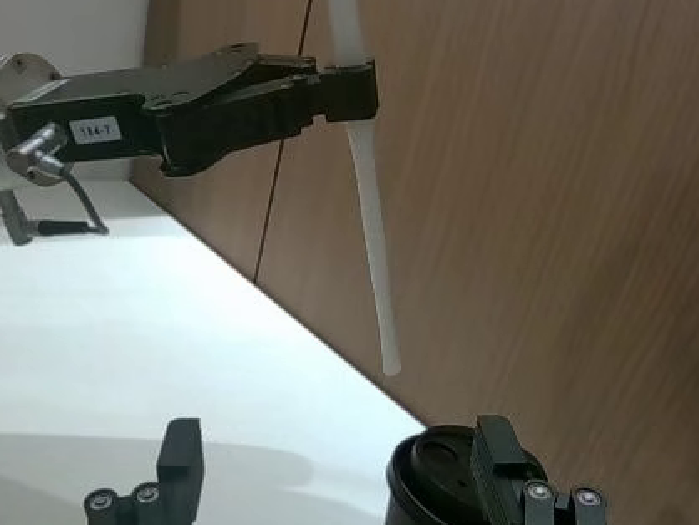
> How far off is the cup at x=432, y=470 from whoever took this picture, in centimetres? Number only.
34.0
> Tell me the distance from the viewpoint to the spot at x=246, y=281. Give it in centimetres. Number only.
77.2
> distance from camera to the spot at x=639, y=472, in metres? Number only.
0.439
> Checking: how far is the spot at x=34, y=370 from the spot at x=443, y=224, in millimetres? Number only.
355
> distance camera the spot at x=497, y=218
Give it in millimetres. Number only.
508
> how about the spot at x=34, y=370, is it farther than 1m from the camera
no
